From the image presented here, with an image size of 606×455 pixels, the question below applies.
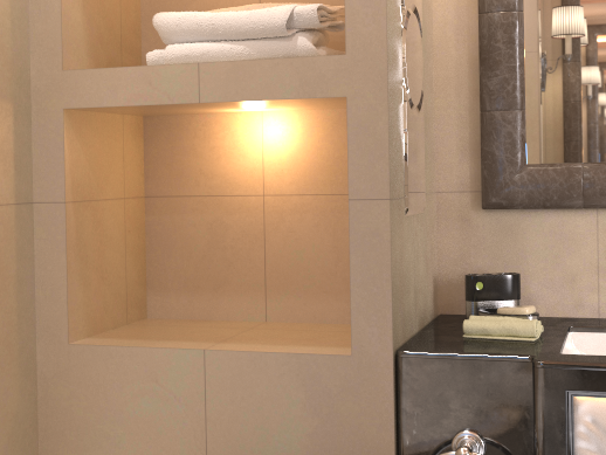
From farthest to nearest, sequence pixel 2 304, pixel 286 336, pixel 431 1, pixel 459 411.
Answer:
pixel 431 1 > pixel 286 336 > pixel 2 304 > pixel 459 411

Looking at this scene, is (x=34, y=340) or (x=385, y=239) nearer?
(x=385, y=239)

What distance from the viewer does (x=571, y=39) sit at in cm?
228

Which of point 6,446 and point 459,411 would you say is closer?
point 459,411

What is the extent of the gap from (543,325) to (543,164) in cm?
36

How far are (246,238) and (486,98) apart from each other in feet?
2.08

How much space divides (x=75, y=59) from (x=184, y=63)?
0.28m

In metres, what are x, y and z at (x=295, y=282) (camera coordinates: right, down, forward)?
(-0.02, 0.13, 2.39)

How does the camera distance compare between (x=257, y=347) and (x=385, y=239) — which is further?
(x=257, y=347)

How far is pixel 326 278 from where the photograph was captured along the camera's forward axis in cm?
237

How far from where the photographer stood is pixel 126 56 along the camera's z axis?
7.87 feet

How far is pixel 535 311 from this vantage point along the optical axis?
217 centimetres

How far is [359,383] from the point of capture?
6.47ft

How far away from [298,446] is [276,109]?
2.43 ft

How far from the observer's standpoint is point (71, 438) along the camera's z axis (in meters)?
2.16

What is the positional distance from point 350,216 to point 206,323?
60 cm

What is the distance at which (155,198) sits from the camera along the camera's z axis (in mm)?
2484

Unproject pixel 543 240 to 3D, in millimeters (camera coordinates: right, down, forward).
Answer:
(537, 28, 2343)

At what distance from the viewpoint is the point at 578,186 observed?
89.6 inches

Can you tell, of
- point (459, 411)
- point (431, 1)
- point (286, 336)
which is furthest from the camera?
point (431, 1)

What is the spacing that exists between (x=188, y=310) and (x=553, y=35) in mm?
1050

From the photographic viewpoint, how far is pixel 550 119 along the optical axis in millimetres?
2305

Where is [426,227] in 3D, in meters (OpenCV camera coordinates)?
(0.27, 0.00, 2.29)
